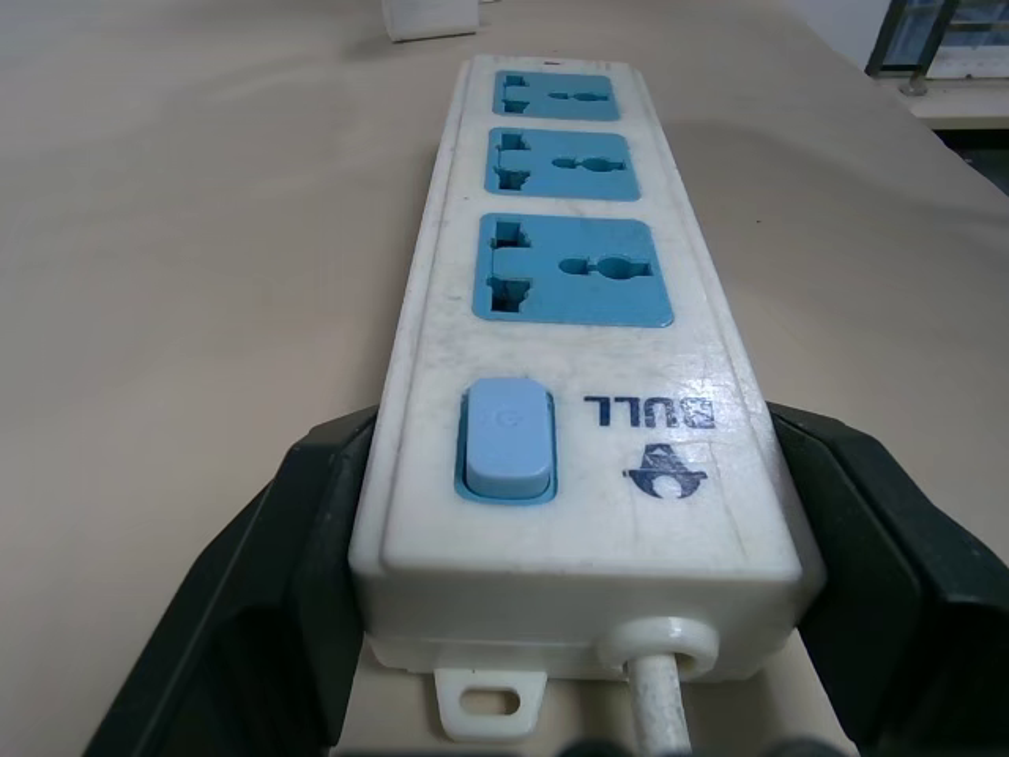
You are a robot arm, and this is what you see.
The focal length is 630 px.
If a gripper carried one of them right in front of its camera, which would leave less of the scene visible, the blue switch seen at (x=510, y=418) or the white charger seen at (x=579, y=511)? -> the white charger
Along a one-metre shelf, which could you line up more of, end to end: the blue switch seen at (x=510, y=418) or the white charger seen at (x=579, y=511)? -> the blue switch
